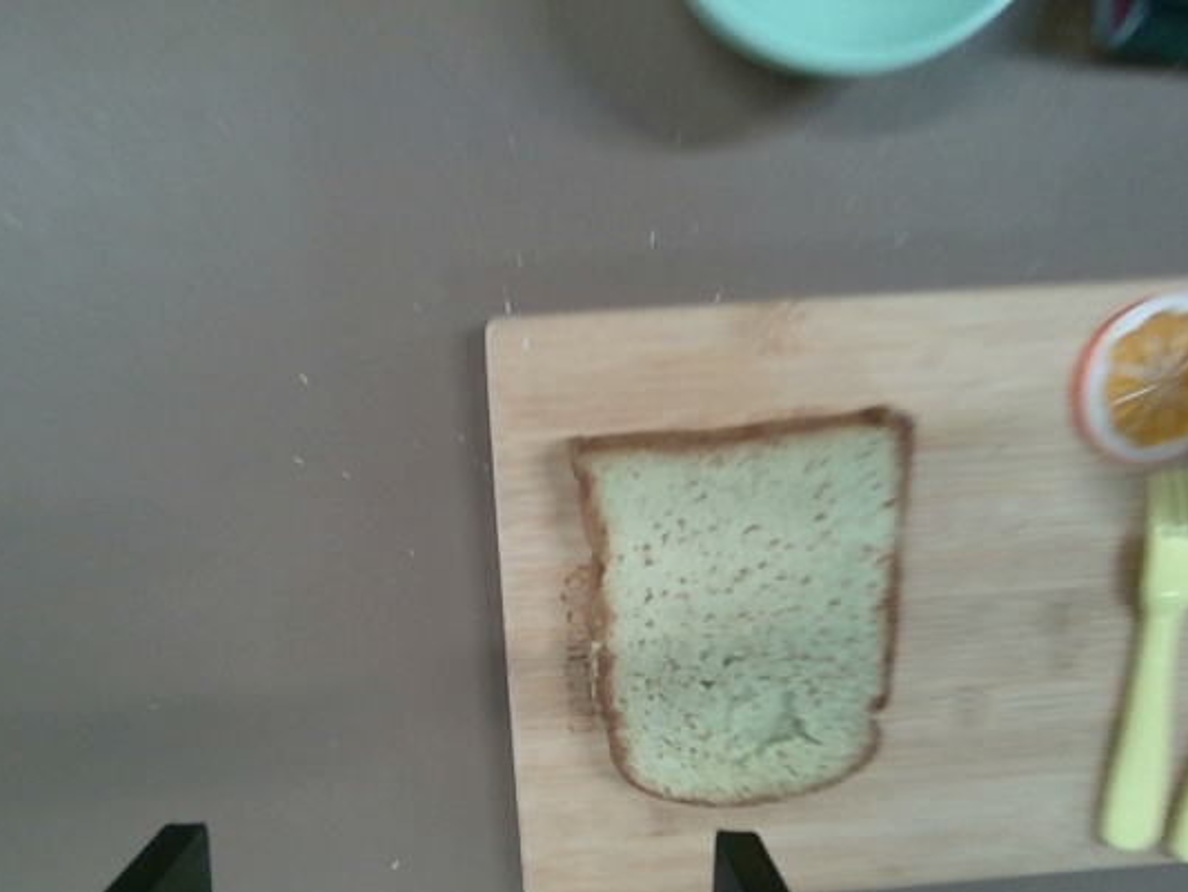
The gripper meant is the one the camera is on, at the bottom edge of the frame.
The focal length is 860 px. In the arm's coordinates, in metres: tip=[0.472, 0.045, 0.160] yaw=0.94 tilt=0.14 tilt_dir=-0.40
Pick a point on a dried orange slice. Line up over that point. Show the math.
Dried orange slice: pixel (1155, 368)
Spot straight below the gripper: (478, 584)
Offset right in the image ≈ 0.234 m
Offset up in the image ≈ 0.079 m
Image right, in the arm's axes = (cos(yaw), sin(yaw)) = (cos(0.94), sin(0.94)) = (0.590, 0.808)
Image up, in the arm's axes = (-sin(yaw), cos(yaw)) = (-0.808, 0.590)
Move = offset right * image right + offset up * image up = 0.234 * (0.590, 0.808) + 0.079 * (-0.808, 0.590) = (0.074, 0.236) m
New position = tip + move = (0.472, 0.045) + (0.074, 0.236) = (0.546, 0.281) m
Distance to move = sqrt(0.074^2 + 0.236^2) = 0.247 m
Already lined up (within 0.02 m)? 0.247 >= 0.02, so no
